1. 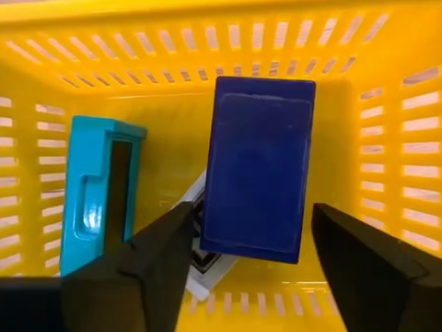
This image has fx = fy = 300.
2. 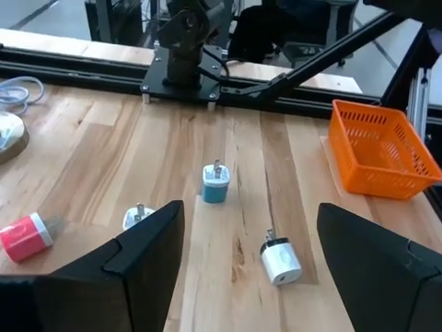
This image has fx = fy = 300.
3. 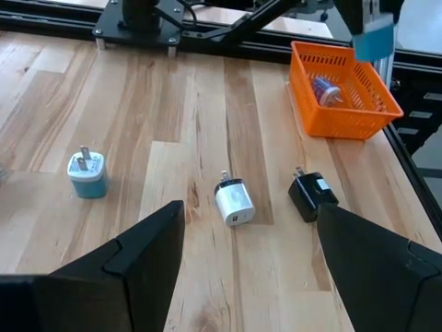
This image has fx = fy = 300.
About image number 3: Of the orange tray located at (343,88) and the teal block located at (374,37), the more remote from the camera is the orange tray.
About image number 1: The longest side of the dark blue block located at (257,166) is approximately 6 centimeters.
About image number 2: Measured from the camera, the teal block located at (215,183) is 34 centimeters away.
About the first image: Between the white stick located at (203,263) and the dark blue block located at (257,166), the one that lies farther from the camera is the white stick.
